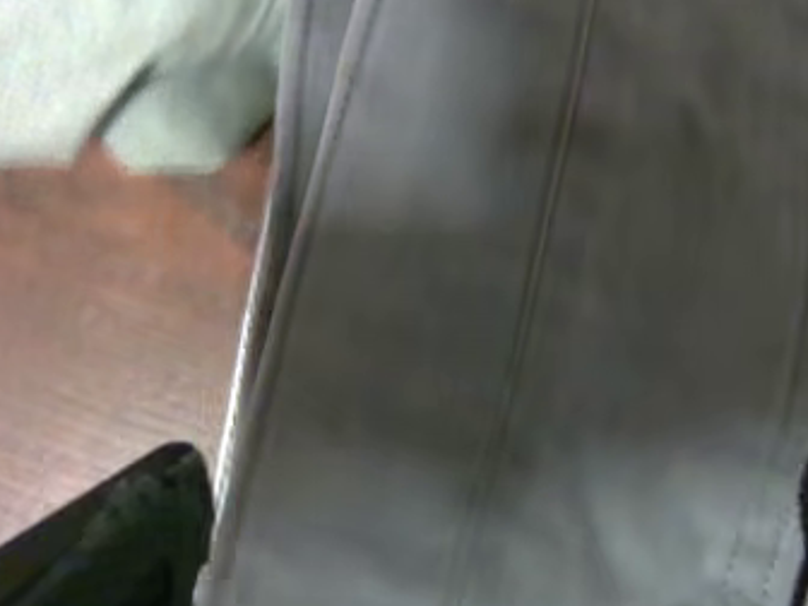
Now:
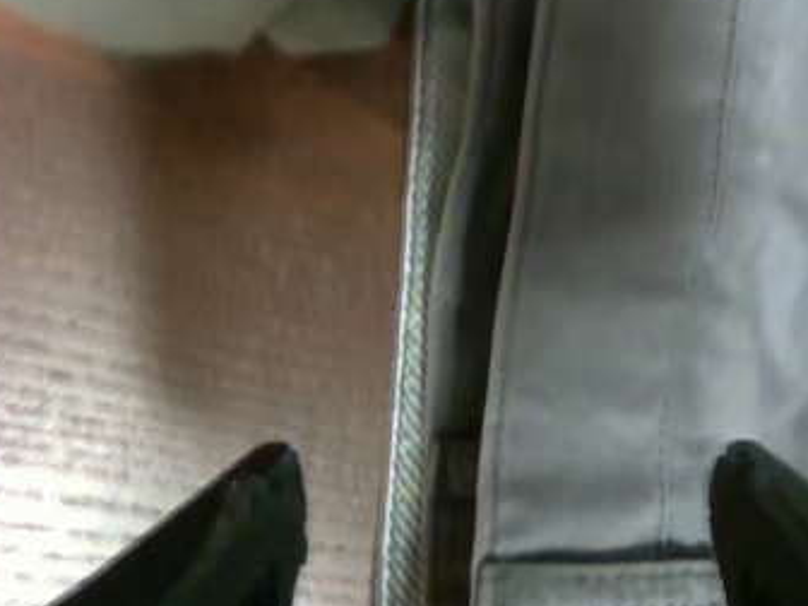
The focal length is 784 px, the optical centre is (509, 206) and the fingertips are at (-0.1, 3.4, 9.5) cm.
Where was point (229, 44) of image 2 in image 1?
[59, 154]
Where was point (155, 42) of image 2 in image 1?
out of view
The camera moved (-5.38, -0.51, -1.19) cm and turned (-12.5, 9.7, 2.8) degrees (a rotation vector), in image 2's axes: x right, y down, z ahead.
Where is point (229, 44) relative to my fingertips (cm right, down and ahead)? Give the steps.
Same point in image 1: (59, 154)
Lens distortion: small
Without the rotation = (59, 154) rotated by (12.5, -9.7, -2.8) degrees = (-169, -12)
Shift in x = -169 - 229 = -398 px
Pixels from centre = -169 - 509 = -678 px
Depth = (focal length * move right - pixels from centre * move ahead) / shift = (784 * (-5.38) - (-678) * (-1.19)) / (-398) = (-4217.92 - 806.82) / (-398) = -5024.74 / (-398) = 12.6 cm
Right of the camera = (x - centre x) * depth / focal length = (229 - 509) * 12.6 / 784 = -4.5 cm
Down from the camera = (y - centre y) * depth / focal length = (44 - 206) * 12.6 / 784 = -2.6 cm
Offset = (right, down, depth) - fingertips = (-4.5, -2.6, 12.6) - (-0.1, 3.4, 9.5) = (-4.4, -6.0, 3.1) cm
Is that point where the fingertips would close? no
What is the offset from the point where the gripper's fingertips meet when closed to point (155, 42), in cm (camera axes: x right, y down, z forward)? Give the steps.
Same point in image 1: out of view, so can't triangulate
Depth ~ 12.1 cm
Right of the camera = (x - centre x) * depth / focal length = (155 - 509) * 12.1 / 784 = -5.5 cm
Down from the camera = (y - centre y) * depth / focal length = (42 - 206) * 12.1 / 784 = -2.5 cm
Offset = (right, down, depth) - fingertips = (-5.5, -2.5, 12.1) - (-0.1, 3.4, 9.5) = (-5.4, -5.9, 2.6) cm
Is that point where the fingertips would close? no
